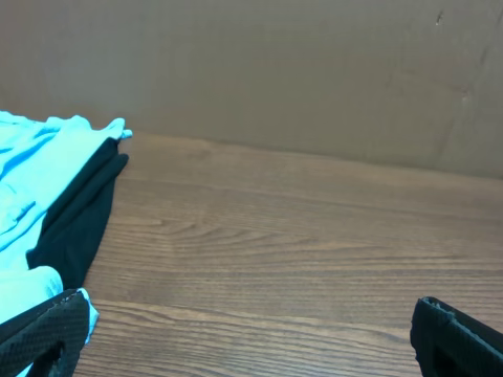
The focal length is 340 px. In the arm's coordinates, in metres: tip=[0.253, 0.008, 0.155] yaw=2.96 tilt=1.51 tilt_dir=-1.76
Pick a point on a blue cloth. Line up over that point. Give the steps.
Blue cloth: pixel (17, 158)
Where the gripper would land: below the picture
Gap right in the picture ≈ -0.273 m
Gap up in the picture ≈ 0.311 m
Picture right, in the arm's axes = (cos(yaw), sin(yaw)) = (cos(2.96), sin(2.96)) = (-0.984, 0.181)
Picture up, in the arm's axes = (-sin(yaw), cos(yaw)) = (-0.181, -0.984)
Move = gap right × picture right + gap up × picture up = -0.273 × (-0.984, 0.181) + 0.311 × (-0.181, -0.984) = (0.212, -0.355) m
Target = tip + move = (0.253, 0.008) + (0.212, -0.355) = (0.465, -0.347) m
Distance to move = √(0.212² + (-0.355)²) = 0.413 m
Lined up to begin with (within 0.02 m)? 0.413 ≥ 0.02, so no
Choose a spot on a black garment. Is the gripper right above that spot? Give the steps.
Black garment: pixel (78, 214)
Where the gripper would land: below the picture
Gap right in the picture ≈ -0.169 m
Gap up in the picture ≈ 0.237 m
Picture right, in the arm's axes = (cos(yaw), sin(yaw)) = (cos(2.96), sin(2.96)) = (-0.984, 0.181)
Picture up, in the arm's axes = (-sin(yaw), cos(yaw)) = (-0.181, -0.984)
Move = gap right × picture right + gap up × picture up = -0.169 × (-0.984, 0.181) + 0.237 × (-0.181, -0.984) = (0.123, -0.264) m
Target = tip + move = (0.253, 0.008) + (0.123, -0.264) = (0.376, -0.256) m
Distance to move = √(0.123² + (-0.264)²) = 0.291 m
Lined up (within 0.02 m)? 0.291 ≥ 0.02, so no
